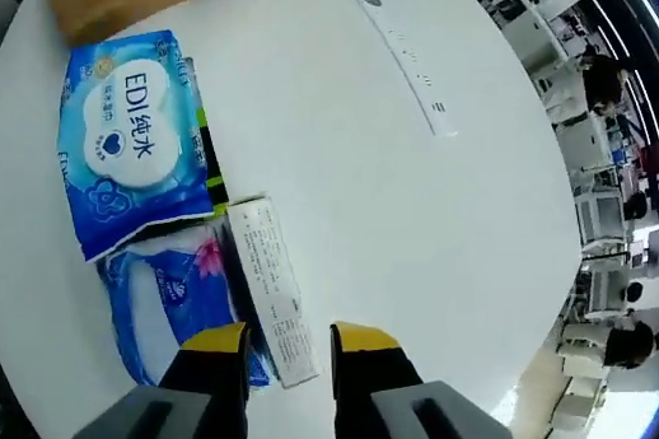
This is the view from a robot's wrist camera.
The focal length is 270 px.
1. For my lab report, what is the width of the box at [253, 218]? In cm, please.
Around 2.7 centimeters across.
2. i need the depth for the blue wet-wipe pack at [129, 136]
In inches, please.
About 6.4 inches from the camera.
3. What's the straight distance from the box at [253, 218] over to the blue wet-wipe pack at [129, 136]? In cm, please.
Just about 11.0 centimeters.
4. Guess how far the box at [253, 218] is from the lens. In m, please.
About 0.152 meters.
